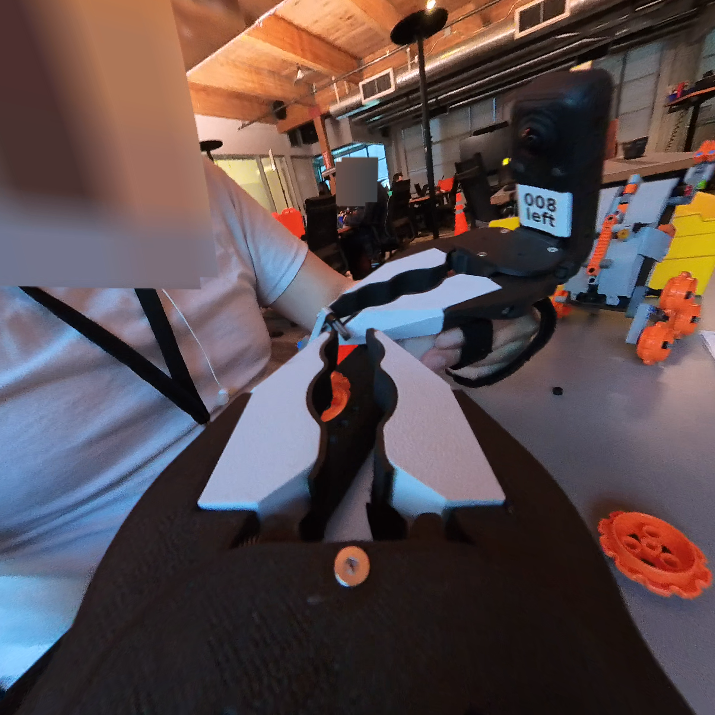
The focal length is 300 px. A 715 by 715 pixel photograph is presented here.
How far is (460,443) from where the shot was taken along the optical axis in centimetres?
7.7

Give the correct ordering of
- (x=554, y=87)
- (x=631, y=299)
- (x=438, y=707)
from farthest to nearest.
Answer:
(x=631, y=299) > (x=554, y=87) > (x=438, y=707)

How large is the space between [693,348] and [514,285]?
26.6cm

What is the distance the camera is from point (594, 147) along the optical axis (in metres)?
0.154

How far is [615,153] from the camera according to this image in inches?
82.60

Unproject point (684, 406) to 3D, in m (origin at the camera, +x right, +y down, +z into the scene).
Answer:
(0.253, 0.038, 0.232)

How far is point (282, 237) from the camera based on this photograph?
40.7cm

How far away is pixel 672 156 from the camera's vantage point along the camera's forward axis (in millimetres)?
1301

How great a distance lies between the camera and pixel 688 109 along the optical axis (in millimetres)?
4220

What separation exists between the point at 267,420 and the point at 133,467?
243 millimetres

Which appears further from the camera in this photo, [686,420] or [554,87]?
[686,420]

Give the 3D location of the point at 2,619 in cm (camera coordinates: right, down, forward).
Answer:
(-29.0, 21.4, 24.5)

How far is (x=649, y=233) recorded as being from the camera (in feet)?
0.891

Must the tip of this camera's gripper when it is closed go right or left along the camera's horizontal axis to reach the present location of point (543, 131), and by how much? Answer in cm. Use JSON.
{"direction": "right", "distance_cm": 10.0}

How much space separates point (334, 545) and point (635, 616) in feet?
0.581

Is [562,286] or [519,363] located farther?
[562,286]

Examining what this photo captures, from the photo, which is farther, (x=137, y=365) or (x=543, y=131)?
(x=137, y=365)

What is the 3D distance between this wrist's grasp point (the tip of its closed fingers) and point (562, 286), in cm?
33.6

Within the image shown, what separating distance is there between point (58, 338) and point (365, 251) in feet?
11.488

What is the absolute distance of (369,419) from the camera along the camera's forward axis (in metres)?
0.271

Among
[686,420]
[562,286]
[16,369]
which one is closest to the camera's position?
[16,369]

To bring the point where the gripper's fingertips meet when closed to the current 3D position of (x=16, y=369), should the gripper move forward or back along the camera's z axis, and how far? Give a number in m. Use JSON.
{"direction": "forward", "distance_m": 0.046}

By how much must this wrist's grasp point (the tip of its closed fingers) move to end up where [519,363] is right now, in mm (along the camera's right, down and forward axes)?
(122, 17, 69)

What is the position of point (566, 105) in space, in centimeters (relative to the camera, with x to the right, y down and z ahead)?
(9.9, -11.9, 14.2)

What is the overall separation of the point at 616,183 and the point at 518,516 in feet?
5.669

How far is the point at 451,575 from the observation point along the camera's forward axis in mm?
49

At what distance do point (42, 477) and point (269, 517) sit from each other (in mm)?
258
